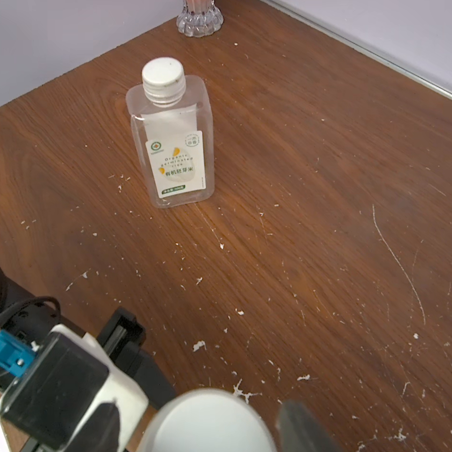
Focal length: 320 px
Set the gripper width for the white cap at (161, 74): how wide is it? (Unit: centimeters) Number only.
3.9
